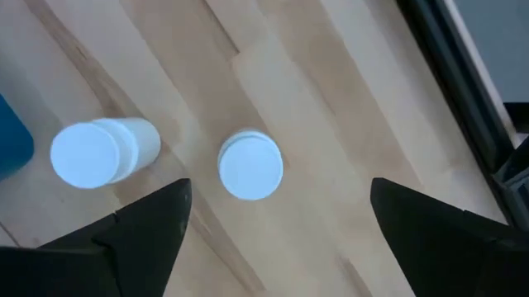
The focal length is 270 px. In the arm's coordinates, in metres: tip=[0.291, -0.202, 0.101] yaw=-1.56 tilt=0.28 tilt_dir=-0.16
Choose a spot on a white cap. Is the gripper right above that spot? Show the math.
White cap: at (250, 161)
Spot straight below the gripper: (278, 173)
Gap right in the picture ~ -0.015 m
Gap up in the picture ~ 0.007 m
Picture right, in the arm's axes = (cos(yaw), sin(yaw)) = (cos(-1.56), sin(-1.56)) = (0.011, -1.000)
Picture up, in the arm's axes = (-sin(yaw), cos(yaw)) = (1.000, 0.011)
Move = gap right * picture right + gap up * picture up = -0.015 * (0.011, -1.000) + 0.007 * (1.000, 0.011) = (0.007, 0.015) m
Target = tip + move = (0.291, -0.202) + (0.007, 0.015) = (0.298, -0.187) m
Distance to move = sqrt(0.007**2 + 0.015**2) = 0.017 m
Lined up (within 0.02 m)? 0.017 < 0.02, so yes
